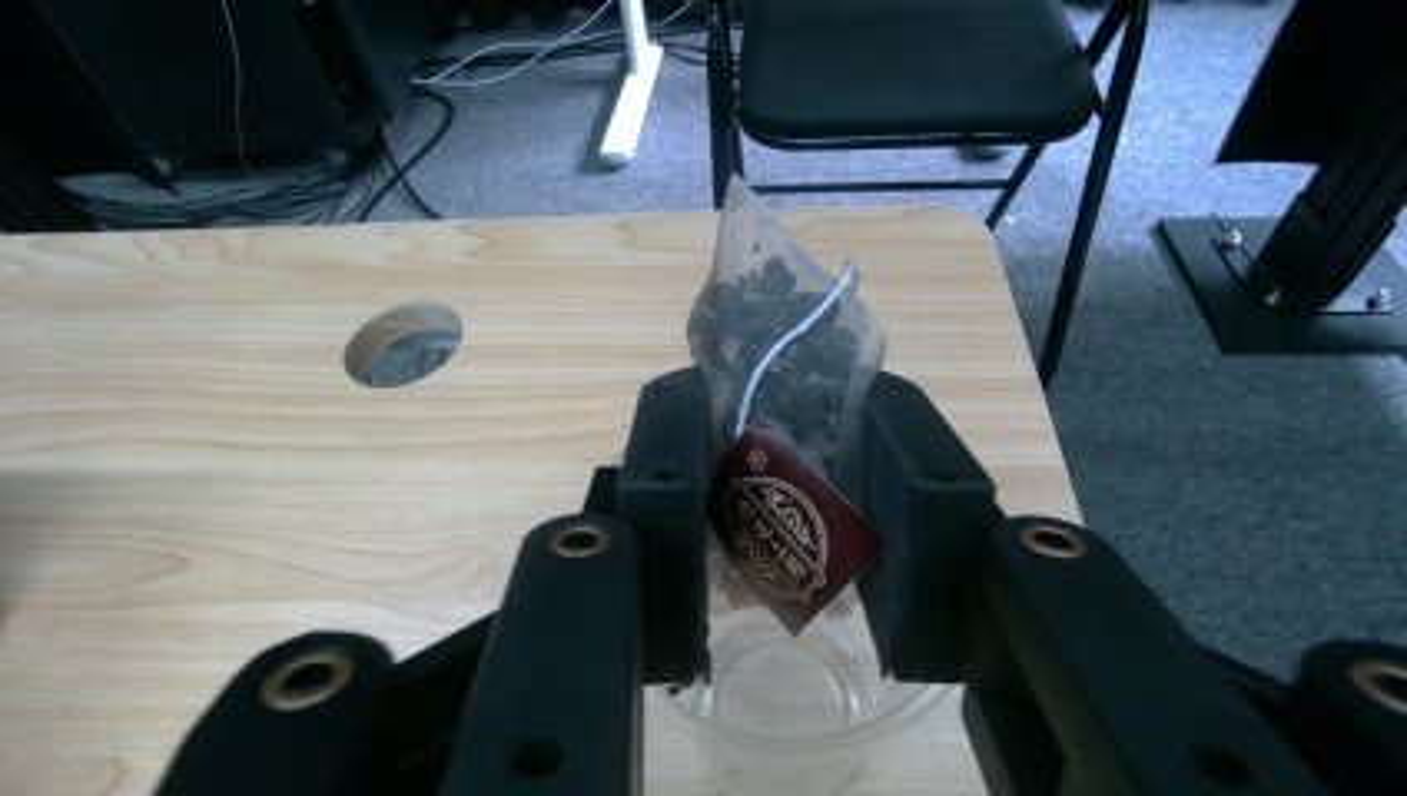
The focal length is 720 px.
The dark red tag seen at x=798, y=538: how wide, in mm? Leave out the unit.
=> 21
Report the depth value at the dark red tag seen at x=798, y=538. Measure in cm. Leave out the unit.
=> 9
